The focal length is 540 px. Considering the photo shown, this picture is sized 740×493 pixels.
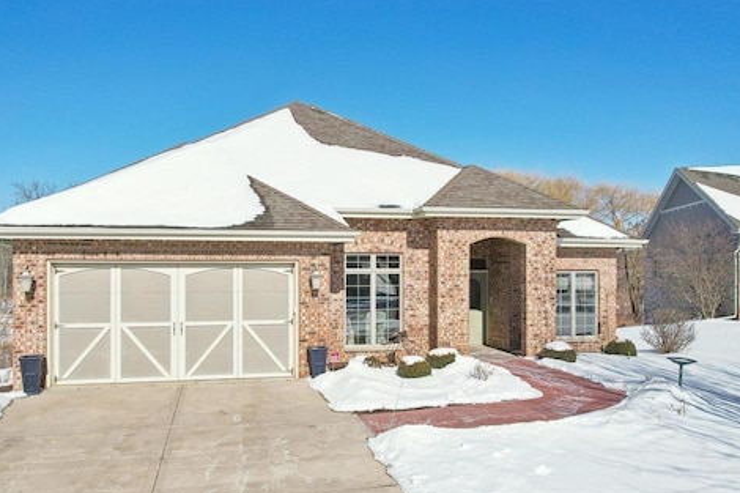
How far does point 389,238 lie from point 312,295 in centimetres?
245

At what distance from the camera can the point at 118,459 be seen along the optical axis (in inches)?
239

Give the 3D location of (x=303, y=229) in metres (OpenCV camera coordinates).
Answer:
(-1.29, -0.33, 10.39)

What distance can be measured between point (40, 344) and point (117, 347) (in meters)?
1.32

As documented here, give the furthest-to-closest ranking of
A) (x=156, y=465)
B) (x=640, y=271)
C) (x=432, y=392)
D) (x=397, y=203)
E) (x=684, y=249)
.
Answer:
(x=640, y=271)
(x=684, y=249)
(x=397, y=203)
(x=432, y=392)
(x=156, y=465)

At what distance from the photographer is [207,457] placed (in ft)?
20.1

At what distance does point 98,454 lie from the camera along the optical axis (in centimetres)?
625

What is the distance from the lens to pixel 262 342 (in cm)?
1053

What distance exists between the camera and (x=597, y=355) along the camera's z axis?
13100mm

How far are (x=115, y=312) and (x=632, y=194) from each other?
42318 mm

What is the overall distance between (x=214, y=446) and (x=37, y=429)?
280 cm

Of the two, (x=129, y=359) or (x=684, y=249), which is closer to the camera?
(x=129, y=359)

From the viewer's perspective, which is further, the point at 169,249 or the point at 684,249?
the point at 684,249

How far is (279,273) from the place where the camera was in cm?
1072

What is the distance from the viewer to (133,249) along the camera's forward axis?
9985 mm

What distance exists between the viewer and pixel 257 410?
823 centimetres

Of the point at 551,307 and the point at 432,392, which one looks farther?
the point at 551,307

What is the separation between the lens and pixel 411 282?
40.6 feet

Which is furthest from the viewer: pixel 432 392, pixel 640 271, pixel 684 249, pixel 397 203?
pixel 640 271

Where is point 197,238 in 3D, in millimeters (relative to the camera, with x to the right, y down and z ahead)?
(-3220, -144, 10025)

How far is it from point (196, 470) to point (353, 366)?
16.6 ft

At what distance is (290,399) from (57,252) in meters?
5.08

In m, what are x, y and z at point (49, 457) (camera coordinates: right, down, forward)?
(-3.76, 2.47, 6.12)
